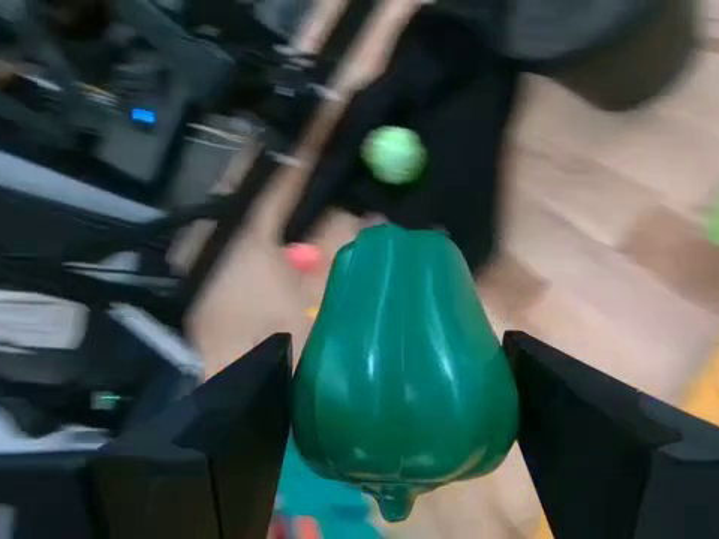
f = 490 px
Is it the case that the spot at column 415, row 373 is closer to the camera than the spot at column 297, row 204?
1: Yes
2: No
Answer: 1
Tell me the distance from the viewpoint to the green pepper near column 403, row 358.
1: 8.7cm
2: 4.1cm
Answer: 1
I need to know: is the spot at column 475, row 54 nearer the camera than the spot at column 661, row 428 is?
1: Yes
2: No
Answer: 2
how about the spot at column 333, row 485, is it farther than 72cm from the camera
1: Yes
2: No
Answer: 2
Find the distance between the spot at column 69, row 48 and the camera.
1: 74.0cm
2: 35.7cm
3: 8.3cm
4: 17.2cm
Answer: 2
